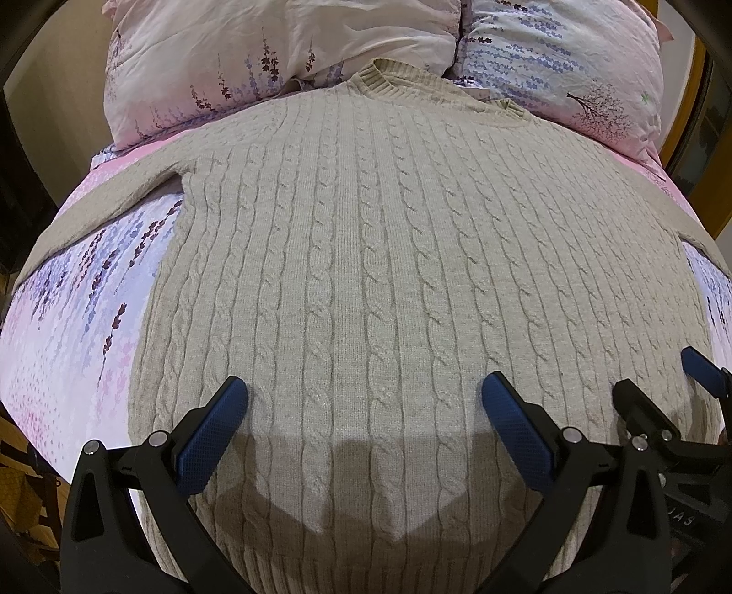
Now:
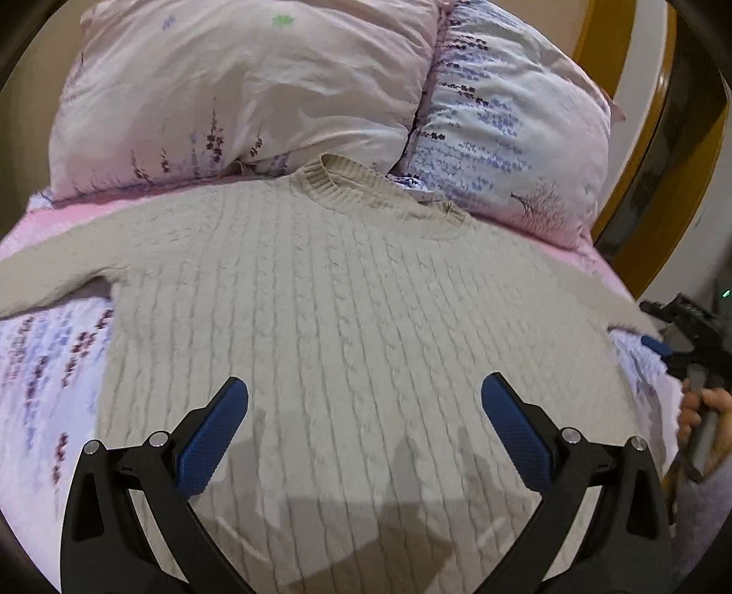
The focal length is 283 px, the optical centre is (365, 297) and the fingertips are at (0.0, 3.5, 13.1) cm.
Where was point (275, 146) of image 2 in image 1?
[328, 58]
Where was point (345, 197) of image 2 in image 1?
[402, 93]
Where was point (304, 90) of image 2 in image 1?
[345, 8]
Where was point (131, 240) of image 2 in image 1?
[200, 148]
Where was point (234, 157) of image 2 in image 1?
[290, 74]
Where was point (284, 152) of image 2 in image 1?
[337, 62]
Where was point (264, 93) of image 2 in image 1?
[307, 15]
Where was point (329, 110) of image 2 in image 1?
[372, 22]
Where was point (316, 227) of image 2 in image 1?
[376, 114]
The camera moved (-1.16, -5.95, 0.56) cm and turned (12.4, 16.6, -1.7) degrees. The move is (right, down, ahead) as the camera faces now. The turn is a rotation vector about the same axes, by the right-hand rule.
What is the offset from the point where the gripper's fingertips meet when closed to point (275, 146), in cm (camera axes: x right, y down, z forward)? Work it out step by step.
Same point in image 1: (328, 58)
Lens distortion: too large to triangulate
Depth ≈ 25.7 cm
Right of the camera ≈ -9.6 cm
Down from the camera ≈ -15.9 cm
From the fingertips = (right, down, depth) − fingertips = (-9.6, -15.9, 25.7) − (0.0, 3.5, 13.1) = (-9.6, -19.4, 12.6) cm
Would the fingertips close on that exact spot? no
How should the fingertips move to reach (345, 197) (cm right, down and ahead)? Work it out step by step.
Same point in image 1: (402, 93)
Lens distortion: too large to triangulate
Depth ≈ 29.3 cm
Right of the camera ≈ -2.2 cm
Down from the camera ≈ -10.9 cm
From the fingertips = (right, down, depth) − fingertips = (-2.2, -10.9, 29.3) − (0.0, 3.5, 13.1) = (-2.2, -14.4, 16.2) cm
Would the fingertips close on that exact spot? no
